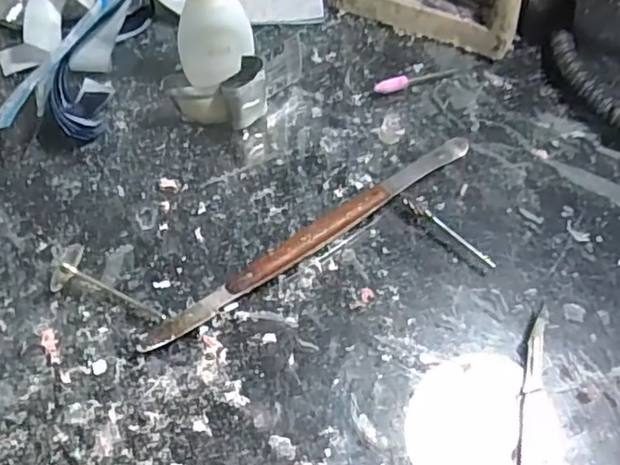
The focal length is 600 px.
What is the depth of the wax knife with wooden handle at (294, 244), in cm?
25.9
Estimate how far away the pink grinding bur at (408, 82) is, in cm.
30.3
